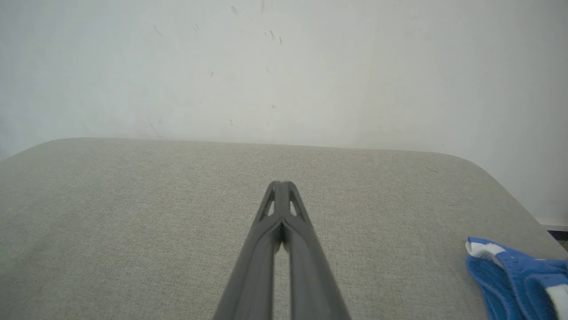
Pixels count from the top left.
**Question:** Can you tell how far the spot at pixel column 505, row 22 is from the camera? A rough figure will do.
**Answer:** ~0.39 m

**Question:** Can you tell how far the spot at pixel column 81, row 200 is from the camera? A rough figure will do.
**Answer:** ~0.31 m

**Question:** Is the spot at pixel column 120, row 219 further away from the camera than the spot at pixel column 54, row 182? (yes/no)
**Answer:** no

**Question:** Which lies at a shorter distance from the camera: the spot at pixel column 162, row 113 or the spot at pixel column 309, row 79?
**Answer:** the spot at pixel column 309, row 79

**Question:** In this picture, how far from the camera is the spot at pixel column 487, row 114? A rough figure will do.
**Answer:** ~0.49 m

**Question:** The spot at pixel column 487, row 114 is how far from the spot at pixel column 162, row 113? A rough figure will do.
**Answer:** ~0.84 m

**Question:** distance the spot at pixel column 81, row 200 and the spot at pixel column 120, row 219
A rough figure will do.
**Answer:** ~0.10 m

